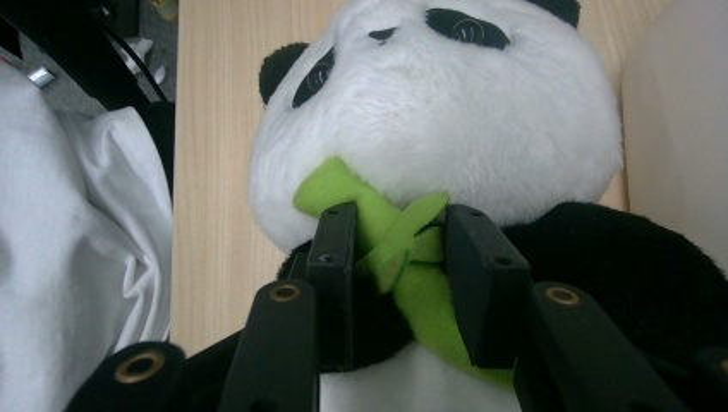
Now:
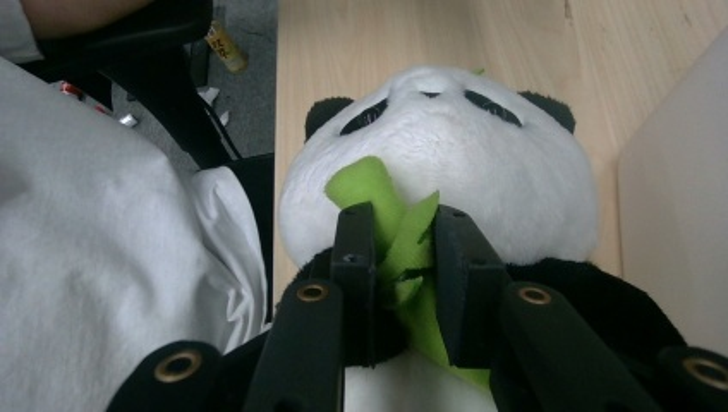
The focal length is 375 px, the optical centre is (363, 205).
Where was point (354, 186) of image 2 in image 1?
moved
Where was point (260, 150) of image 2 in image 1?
hidden
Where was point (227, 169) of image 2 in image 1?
[132, 109]
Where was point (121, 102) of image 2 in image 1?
[32, 54]
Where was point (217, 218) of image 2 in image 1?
[109, 167]
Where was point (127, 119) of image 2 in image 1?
[41, 73]
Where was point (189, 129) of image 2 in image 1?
[87, 63]
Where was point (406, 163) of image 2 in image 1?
moved
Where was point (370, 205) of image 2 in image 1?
moved
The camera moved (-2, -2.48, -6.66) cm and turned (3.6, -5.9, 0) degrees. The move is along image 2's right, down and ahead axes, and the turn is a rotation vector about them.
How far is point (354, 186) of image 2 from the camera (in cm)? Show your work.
In image 1: it moved, so can't triangulate
Depth ≈ 9.7 cm
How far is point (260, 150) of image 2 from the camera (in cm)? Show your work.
In image 1: hidden, so can't triangulate
Depth ≈ 113.5 cm
